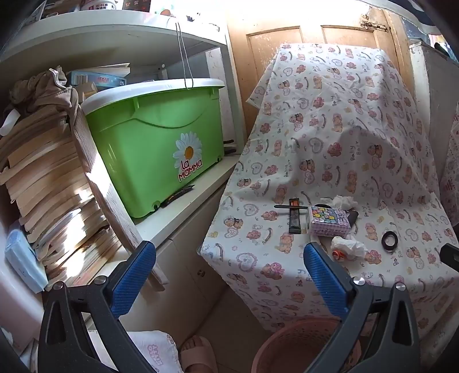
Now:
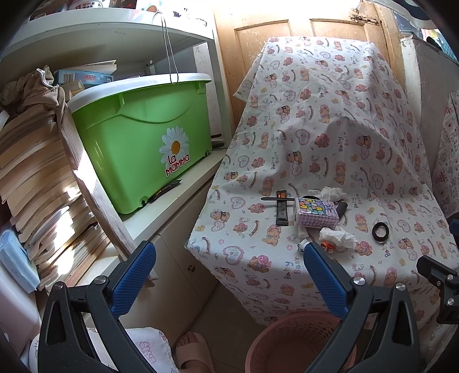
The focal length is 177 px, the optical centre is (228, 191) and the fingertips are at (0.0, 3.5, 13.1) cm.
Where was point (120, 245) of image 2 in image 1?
[132, 249]
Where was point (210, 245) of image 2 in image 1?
[223, 252]
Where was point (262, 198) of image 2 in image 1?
[275, 206]
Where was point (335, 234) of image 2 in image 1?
[347, 243]
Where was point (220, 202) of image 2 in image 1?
[233, 209]
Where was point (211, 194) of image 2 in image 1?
[224, 200]
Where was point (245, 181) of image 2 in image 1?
[258, 188]
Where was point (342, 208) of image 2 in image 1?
[353, 216]
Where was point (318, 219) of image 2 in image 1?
[331, 228]
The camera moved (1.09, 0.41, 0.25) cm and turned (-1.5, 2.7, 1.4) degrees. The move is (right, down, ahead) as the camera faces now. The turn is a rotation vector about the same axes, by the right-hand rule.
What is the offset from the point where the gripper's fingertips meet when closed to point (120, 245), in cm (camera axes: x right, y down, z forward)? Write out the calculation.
Match in image 1: (132, 249)
Lens distortion: too large to triangulate
Estimated depth ≈ 25.4 cm
Right of the camera ≈ -18.6 cm
Down from the camera ≈ 9.3 cm
From the fingertips = (right, down, depth) − fingertips = (-18.6, 9.3, 25.4) − (0.0, 3.5, 13.1) = (-18.6, 5.8, 12.3) cm
Would the fingertips close on that exact spot? no
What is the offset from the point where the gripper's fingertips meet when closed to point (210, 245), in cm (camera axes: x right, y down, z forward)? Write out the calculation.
Match in image 1: (223, 252)
Lens distortion: small
With the camera's turn undone = (223, 252) rotated by (1.5, -2.7, -1.4) degrees = (216, 247)
Shift in x = 216 − 210 = 6 px, too small to triangulate
Estimated depth ≈ 27.7 cm
Right of the camera ≈ -3.0 cm
Down from the camera ≈ 8.8 cm
From the fingertips = (right, down, depth) − fingertips = (-3.0, 8.8, 27.7) − (0.0, 3.5, 13.1) = (-3.0, 5.3, 14.6) cm
Would the fingertips close on that exact spot? no
